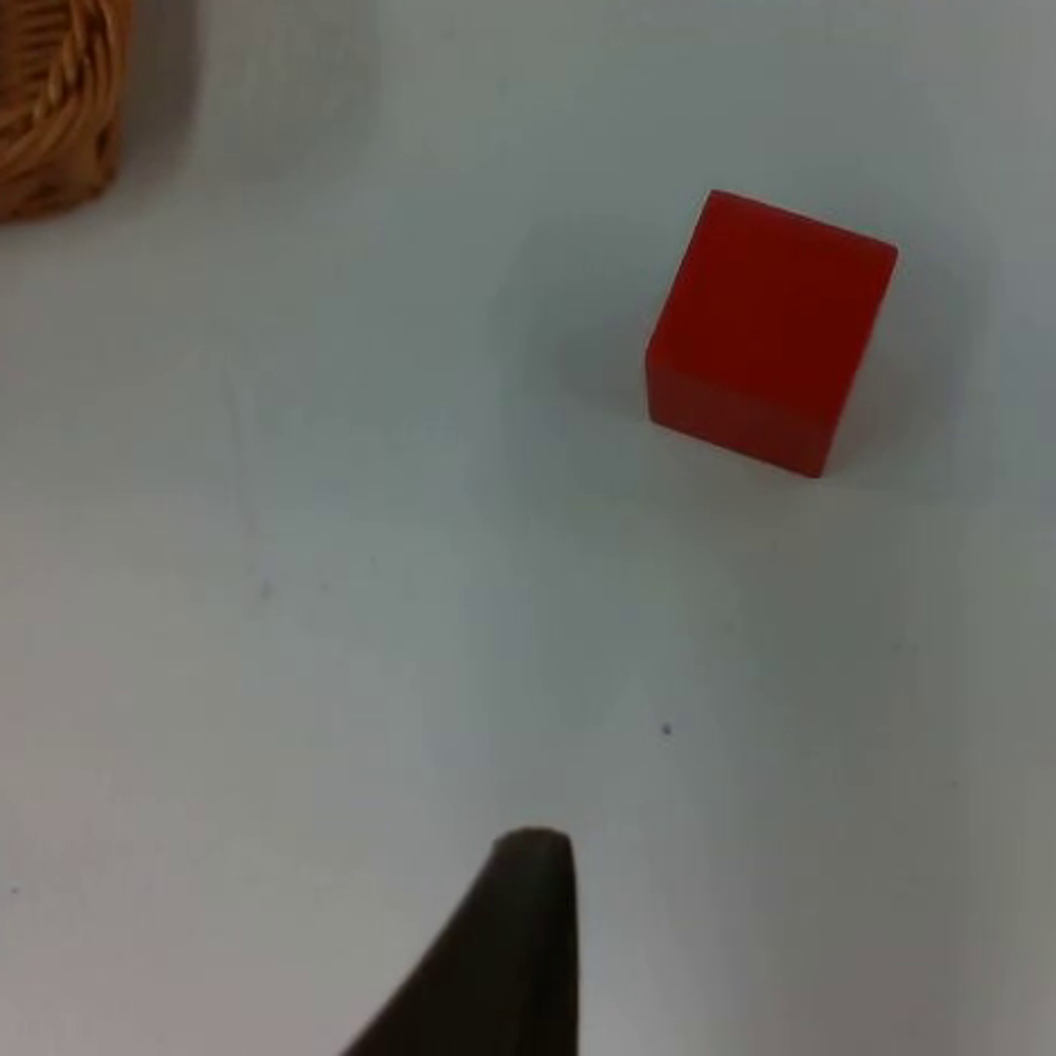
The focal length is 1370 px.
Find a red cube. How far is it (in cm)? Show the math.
Pixel: (772, 332)
Endpoints: (721, 448), (804, 214)
Apparent size = √((804 - 721)² + (448 - 214)²) = 248 px
Physical size ≈ 6.5 cm
Depth = focal length · physical size / apparent size = 1370 · 6.5 / 248 = 35.9 cm
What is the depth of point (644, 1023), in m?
0.335
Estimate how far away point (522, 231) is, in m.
0.394
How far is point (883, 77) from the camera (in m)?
0.404
